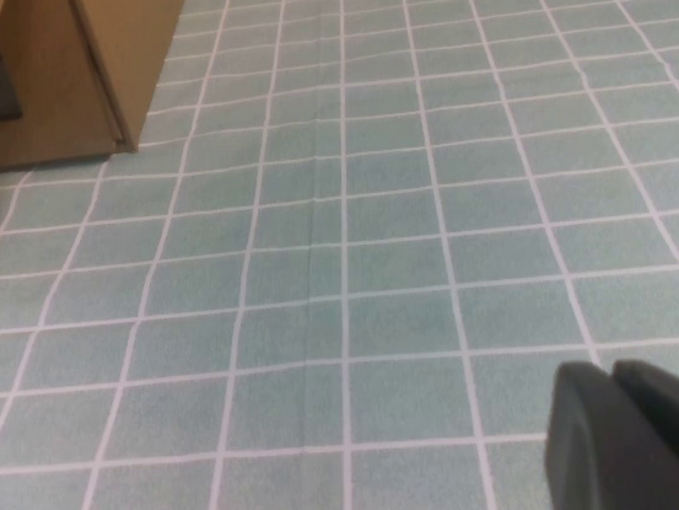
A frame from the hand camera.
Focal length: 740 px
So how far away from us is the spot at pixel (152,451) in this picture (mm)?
Roughly 274 mm.
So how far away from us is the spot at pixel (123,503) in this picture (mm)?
Roughly 258 mm.
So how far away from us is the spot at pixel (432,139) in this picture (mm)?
Roughly 429 mm.
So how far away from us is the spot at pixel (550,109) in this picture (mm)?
Roughly 442 mm.
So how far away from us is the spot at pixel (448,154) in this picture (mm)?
Roughly 414 mm.
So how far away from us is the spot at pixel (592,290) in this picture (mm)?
Roughly 321 mm.
